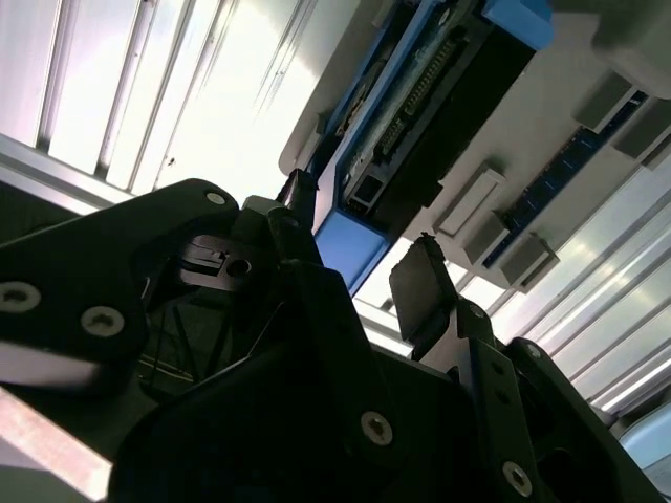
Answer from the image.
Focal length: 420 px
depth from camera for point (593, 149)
24.3 centimetres.

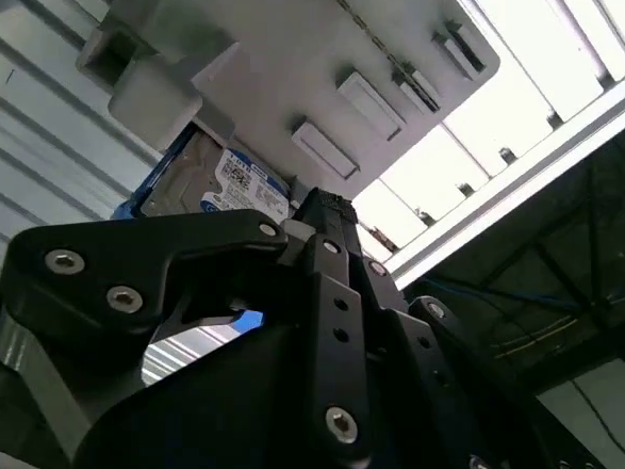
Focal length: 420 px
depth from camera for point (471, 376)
10.2 centimetres.

